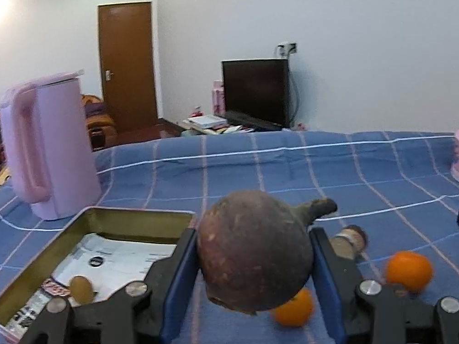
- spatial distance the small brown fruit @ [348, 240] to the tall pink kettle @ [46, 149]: 407 mm.
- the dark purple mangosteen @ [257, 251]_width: 42 mm.
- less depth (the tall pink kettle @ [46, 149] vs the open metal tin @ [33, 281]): The open metal tin.
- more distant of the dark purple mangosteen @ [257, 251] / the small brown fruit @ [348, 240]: The small brown fruit.
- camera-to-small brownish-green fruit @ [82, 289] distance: 202 mm.
